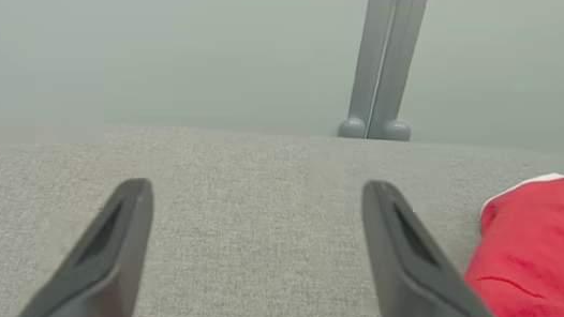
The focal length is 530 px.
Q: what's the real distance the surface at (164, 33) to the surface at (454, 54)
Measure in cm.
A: 39.7 cm
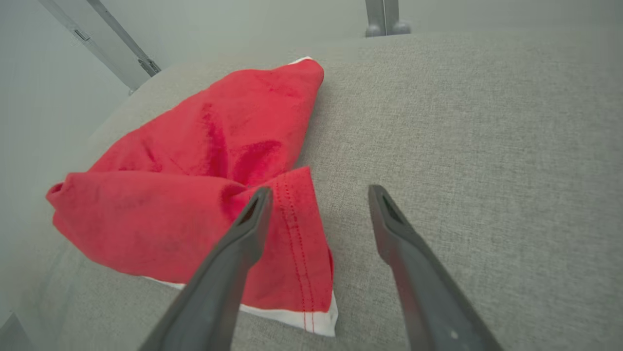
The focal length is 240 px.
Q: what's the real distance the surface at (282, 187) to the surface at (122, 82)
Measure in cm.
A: 102.3 cm
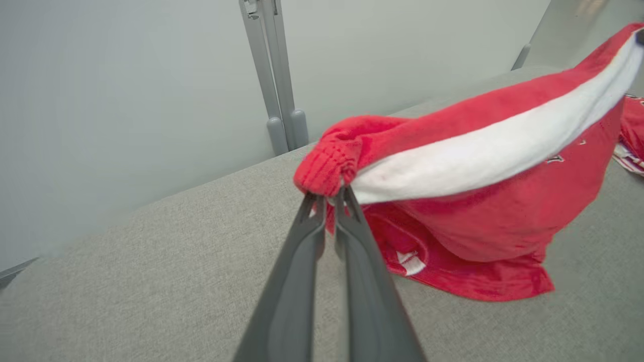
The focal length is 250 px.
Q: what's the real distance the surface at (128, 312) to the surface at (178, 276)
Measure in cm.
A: 5.4 cm
